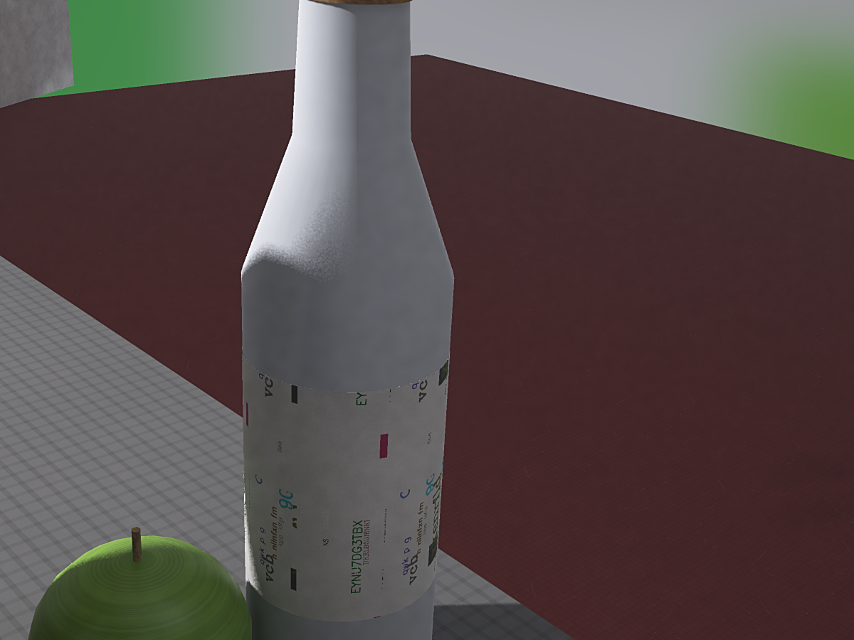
pixel (239, 361) depth estimate (m)	2.65
range to pixel (450, 466) (m)	2.26
farther from camera (pixel (403, 202) vs pixel (237, 375))	pixel (237, 375)
pixel (149, 528)-pixel (280, 380) closer to camera	pixel (280, 380)
